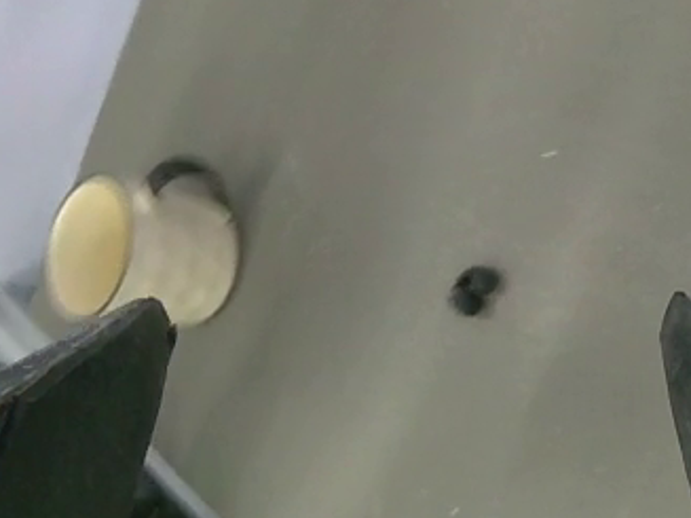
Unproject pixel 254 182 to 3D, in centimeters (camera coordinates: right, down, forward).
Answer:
(-5.8, -5.1, 55.2)

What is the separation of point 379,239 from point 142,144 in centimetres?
25.2

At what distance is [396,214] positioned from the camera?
0.469 m

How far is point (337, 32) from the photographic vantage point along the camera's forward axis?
51.7 centimetres

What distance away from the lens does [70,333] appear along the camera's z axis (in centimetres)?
68.9

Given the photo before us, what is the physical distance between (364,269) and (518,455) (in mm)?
140

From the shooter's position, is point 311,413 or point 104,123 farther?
point 104,123

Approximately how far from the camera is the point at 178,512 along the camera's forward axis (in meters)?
0.552

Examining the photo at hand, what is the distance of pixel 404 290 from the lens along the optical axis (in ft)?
1.506

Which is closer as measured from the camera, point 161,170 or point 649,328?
point 649,328

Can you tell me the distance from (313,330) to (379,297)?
53mm

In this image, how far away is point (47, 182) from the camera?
2.432ft

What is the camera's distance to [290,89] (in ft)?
1.770

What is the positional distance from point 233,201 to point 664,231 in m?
0.299

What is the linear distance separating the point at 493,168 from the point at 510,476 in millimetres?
155

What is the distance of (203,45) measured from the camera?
0.608 meters

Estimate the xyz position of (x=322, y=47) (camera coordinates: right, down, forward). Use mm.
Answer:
(-14, -135, 526)

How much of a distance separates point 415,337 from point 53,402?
351mm

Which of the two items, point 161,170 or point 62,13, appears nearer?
point 161,170

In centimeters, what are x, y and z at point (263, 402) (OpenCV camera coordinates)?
(-4.9, 8.7, 52.3)

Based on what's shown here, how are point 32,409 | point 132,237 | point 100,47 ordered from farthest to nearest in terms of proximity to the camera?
point 100,47 > point 132,237 > point 32,409

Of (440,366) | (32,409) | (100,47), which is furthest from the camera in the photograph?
(100,47)

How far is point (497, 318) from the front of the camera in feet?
1.368
